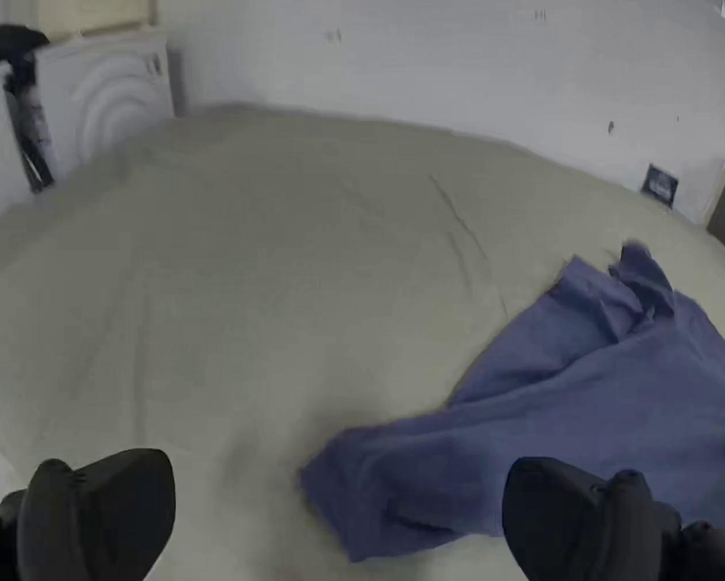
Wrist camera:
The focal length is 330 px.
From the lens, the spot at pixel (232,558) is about 5.4in away.
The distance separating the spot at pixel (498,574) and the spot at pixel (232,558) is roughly 6.4in.
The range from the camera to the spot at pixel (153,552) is 2.2in.
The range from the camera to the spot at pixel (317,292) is 12.0in.
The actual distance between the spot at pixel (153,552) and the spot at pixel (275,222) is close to 14.8in.
